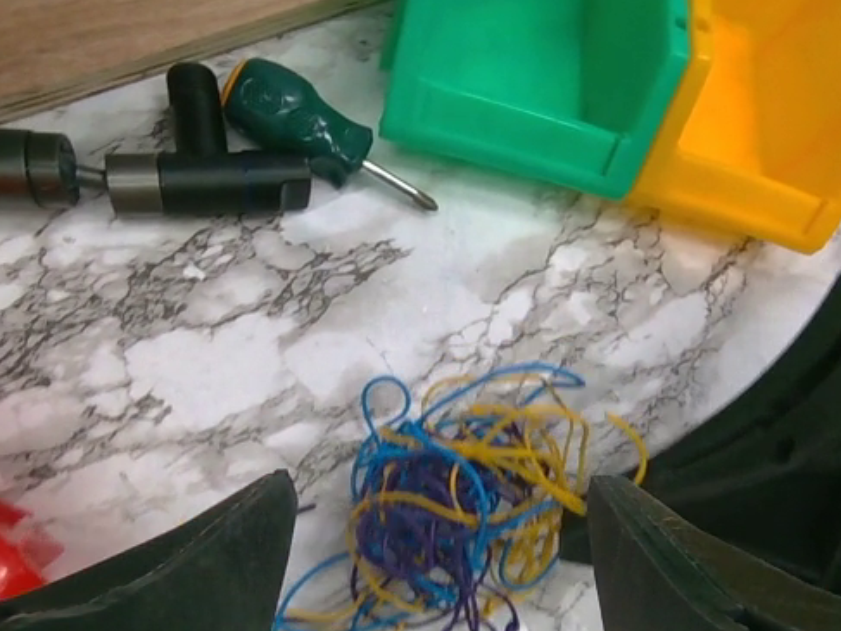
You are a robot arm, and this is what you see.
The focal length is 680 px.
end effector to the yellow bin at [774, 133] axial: 29.0 centimetres.
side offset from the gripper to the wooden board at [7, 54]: 17.0 centimetres left.
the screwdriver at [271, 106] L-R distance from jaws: 7.4 centimetres left.
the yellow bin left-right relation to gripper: Right.
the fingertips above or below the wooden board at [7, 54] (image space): Below.
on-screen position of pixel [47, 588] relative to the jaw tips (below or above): Below.
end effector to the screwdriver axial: 18.3 centimetres.
